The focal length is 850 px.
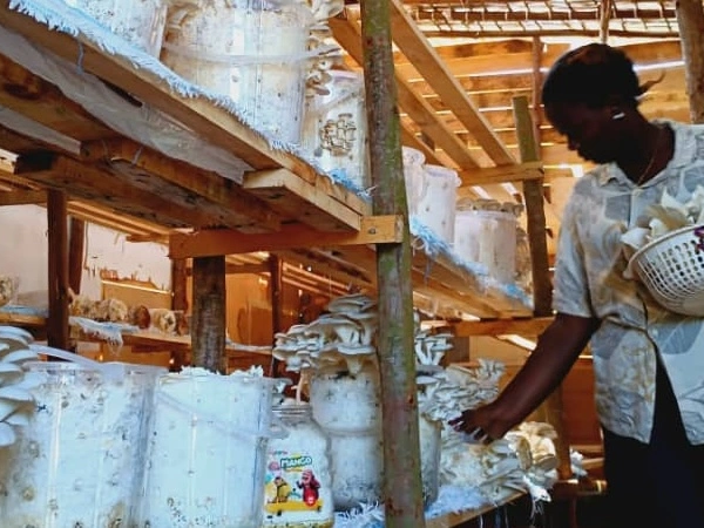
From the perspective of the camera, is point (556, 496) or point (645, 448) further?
point (556, 496)

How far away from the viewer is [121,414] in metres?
1.01

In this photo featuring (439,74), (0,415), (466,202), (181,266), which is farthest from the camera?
(181,266)

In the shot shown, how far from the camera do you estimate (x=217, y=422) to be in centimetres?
115

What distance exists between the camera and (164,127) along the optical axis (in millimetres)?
1118

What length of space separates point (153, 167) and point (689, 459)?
1.03 m

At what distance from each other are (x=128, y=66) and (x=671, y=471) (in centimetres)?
115

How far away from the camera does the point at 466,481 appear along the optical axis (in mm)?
2180

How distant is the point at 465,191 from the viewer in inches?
178

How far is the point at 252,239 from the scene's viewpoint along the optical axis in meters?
1.81

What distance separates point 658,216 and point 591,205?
0.31m

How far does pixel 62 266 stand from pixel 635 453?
2073 mm

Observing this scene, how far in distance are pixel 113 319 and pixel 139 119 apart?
2.56m

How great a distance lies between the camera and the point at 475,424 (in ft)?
5.72

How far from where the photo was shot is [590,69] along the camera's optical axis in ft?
5.01

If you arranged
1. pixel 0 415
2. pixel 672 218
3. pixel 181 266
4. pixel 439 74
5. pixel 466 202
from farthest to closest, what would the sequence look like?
1. pixel 181 266
2. pixel 466 202
3. pixel 439 74
4. pixel 672 218
5. pixel 0 415

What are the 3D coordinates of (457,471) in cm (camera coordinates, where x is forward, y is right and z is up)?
(220, 27, -53)

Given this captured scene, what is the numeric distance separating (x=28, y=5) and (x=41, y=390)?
0.42 metres

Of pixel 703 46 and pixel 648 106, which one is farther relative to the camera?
pixel 648 106

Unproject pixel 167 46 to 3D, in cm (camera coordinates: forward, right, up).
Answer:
(127, -28, 33)

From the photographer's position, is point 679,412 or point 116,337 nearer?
point 679,412

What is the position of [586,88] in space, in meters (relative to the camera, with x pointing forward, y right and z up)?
(1.52, 0.41, 0.31)

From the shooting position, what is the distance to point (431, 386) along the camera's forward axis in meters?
1.94
